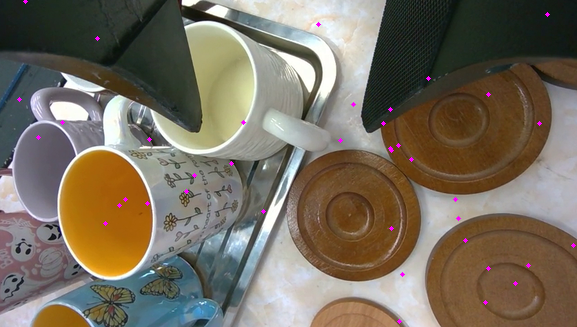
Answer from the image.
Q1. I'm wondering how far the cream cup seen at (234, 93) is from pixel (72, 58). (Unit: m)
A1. 0.210

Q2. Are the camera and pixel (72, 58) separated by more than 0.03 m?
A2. yes

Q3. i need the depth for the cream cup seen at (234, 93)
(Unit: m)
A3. 0.267

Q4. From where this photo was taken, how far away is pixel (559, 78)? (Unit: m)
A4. 0.199

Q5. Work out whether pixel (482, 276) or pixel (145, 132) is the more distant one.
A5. pixel (145, 132)

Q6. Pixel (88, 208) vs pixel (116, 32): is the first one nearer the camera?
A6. no

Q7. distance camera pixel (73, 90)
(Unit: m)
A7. 0.301

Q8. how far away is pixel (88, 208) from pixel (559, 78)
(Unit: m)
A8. 0.340

